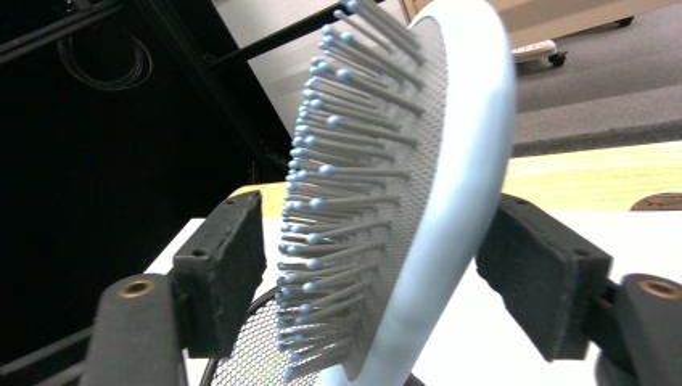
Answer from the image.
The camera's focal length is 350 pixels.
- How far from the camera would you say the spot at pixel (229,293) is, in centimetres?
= 7.9
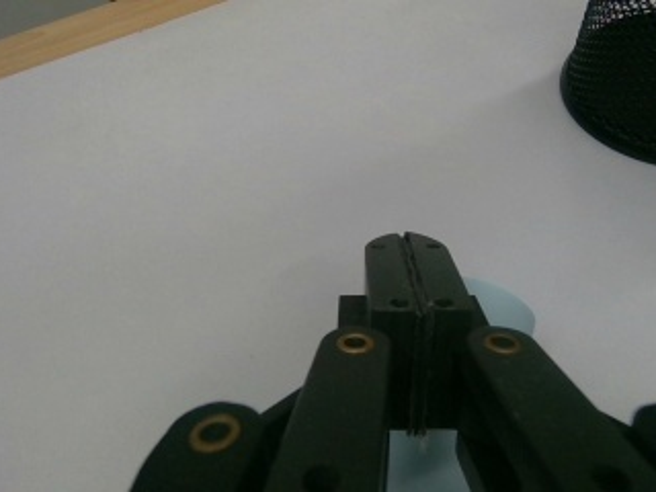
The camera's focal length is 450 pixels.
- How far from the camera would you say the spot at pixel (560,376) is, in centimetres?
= 6.0
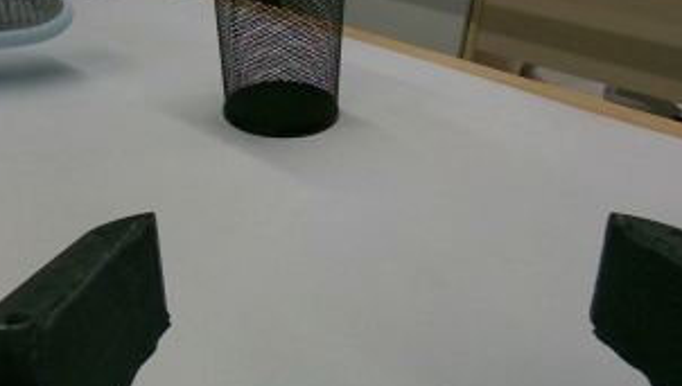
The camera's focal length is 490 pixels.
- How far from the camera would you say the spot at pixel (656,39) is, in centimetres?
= 122.6
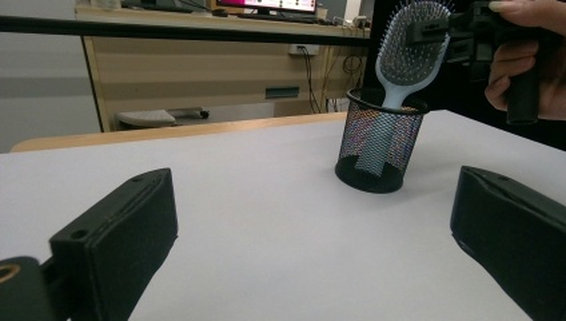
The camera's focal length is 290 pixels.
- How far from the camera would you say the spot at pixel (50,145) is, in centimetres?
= 40.2
